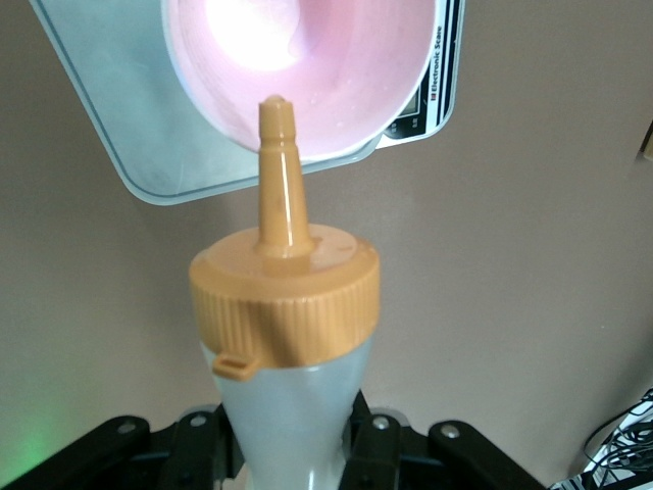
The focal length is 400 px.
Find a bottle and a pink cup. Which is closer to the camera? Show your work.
Bottle: at (284, 290), depth ≈ 8.9 cm
Pink cup: at (348, 60), depth ≈ 15.9 cm
Comparison: 8.9 < 15.9
Closer to the camera: bottle
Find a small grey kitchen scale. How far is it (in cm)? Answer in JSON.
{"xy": [170, 158], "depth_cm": 20.5}
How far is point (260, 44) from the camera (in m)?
0.18
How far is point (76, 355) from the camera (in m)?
0.32
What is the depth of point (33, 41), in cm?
18.7
